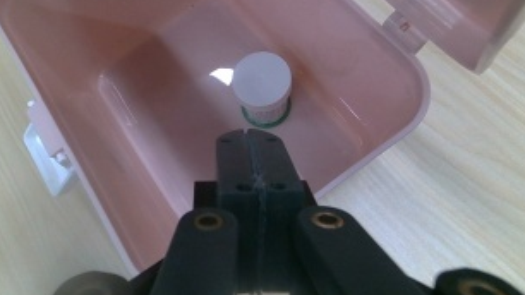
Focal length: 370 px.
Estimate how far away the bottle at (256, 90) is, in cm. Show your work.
Physical span ≈ 3.8 cm
Edge pixels: (234, 90), (290, 90)
Apparent span = 290 − 234 = 56 px
Distance = focal length × physical span / apparent span = 370 × 3.8 / 56 = 25.1 cm
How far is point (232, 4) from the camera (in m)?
0.34
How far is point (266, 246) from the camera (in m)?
0.08
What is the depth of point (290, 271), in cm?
8.1
